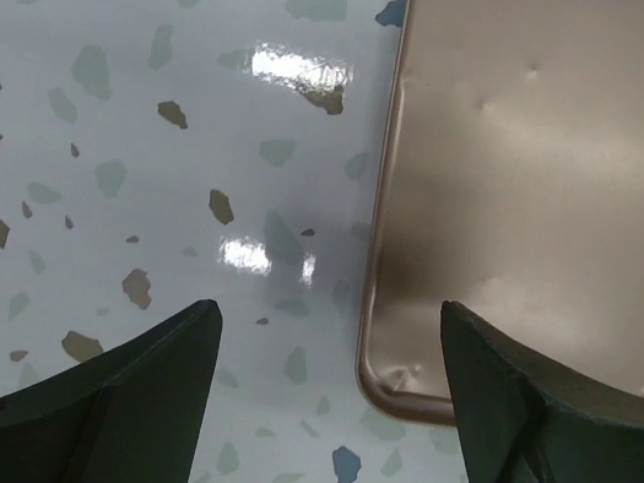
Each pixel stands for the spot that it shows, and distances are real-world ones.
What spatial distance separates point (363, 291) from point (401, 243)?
2.4 centimetres

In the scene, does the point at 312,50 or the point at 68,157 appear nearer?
the point at 312,50

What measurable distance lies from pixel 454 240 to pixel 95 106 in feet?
0.469

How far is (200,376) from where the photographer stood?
130 millimetres

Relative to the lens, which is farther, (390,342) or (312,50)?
(390,342)

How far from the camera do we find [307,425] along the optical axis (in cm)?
20.5

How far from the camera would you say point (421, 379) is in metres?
0.191

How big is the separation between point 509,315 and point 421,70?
97 millimetres

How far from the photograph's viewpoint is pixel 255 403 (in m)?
0.205

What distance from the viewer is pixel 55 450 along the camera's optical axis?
0.068 m

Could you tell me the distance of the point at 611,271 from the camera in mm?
170

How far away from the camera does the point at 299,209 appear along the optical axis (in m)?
0.181

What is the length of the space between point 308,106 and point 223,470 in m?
0.161

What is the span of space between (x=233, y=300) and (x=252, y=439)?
64 mm

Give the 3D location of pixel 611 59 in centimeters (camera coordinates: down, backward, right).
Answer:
(-6.2, -15.3, 9.8)

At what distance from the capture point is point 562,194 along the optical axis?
0.544 ft

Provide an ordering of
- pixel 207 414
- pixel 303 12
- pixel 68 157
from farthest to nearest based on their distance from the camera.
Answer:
pixel 207 414, pixel 68 157, pixel 303 12

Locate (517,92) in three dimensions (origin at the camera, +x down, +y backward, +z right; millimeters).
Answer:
(-52, -160, 68)

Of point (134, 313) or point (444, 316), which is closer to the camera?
point (444, 316)

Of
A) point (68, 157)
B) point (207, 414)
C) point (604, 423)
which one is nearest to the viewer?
point (604, 423)

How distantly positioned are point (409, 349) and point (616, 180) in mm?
99

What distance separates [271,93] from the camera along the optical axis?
6.76 inches

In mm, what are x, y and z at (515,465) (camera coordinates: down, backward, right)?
(39, -81, 34)
